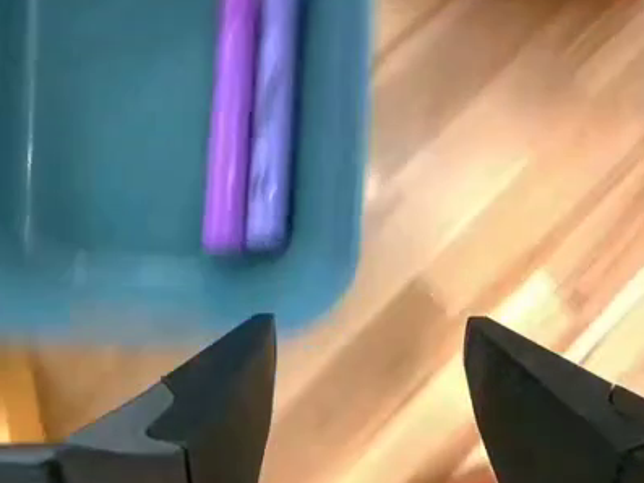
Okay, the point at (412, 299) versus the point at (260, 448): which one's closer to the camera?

When the point at (412, 299) and the point at (260, 448) are compared by distance to the camera, the closer is the point at (260, 448).

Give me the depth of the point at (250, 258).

In camera coordinates, the point at (250, 258) has a depth of 24.0 cm.

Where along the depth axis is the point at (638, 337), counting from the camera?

Along the camera's viewing axis, the point at (638, 337) is 28.1 cm out.

